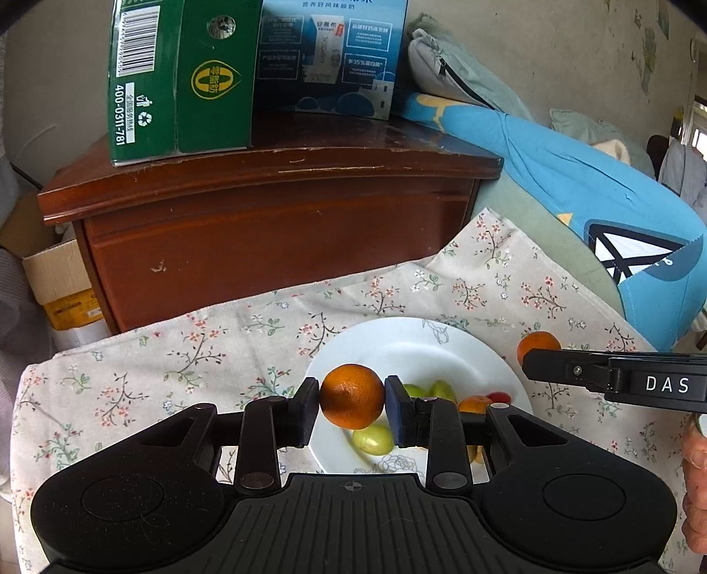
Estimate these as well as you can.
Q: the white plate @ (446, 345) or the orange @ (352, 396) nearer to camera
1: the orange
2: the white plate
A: 1
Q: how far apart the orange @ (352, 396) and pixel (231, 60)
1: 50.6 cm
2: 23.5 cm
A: 2
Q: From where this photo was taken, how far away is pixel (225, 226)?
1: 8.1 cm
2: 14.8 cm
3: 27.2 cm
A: 3
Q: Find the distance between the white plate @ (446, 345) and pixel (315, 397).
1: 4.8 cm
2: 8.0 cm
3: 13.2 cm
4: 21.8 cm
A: 4
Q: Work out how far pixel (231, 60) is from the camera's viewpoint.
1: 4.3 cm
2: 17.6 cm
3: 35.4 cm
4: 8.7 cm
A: 2
